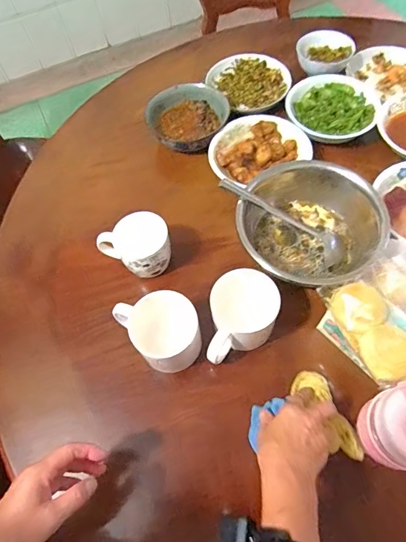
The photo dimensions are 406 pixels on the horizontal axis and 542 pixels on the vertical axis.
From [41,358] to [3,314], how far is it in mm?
100

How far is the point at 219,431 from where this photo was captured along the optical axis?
0.511 m

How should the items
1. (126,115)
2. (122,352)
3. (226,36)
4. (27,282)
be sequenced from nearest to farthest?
(122,352) < (27,282) < (126,115) < (226,36)

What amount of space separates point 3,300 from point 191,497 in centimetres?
41.6

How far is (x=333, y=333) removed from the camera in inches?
21.37

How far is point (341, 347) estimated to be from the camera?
545 mm

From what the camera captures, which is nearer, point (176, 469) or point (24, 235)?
point (176, 469)

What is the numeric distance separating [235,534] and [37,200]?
0.640 meters

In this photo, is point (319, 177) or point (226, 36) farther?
point (226, 36)

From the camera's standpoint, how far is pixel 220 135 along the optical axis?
2.334 feet

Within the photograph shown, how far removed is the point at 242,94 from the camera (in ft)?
2.653

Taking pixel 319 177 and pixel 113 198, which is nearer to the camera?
pixel 319 177

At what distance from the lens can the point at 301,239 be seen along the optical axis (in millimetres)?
627

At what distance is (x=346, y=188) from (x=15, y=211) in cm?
60.0

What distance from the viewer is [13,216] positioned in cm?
71.3

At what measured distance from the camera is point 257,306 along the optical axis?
0.501 m

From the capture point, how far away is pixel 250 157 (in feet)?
2.359

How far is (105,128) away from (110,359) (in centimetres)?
51.6

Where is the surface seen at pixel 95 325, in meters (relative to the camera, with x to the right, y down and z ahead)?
(-0.169, 0.086, 0.597)

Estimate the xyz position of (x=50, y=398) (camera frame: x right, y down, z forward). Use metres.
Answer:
(-0.223, 0.186, 0.554)

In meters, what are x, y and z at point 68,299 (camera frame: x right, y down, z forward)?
(-0.219, 0.047, 0.618)

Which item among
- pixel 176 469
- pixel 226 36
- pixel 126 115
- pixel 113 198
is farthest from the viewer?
pixel 226 36

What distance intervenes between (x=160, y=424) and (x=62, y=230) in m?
0.392
